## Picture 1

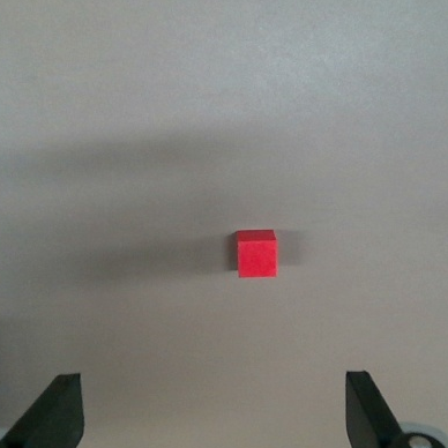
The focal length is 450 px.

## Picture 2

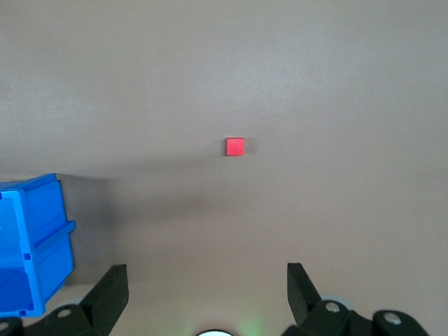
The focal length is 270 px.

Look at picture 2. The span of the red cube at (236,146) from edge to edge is 0.036 m.
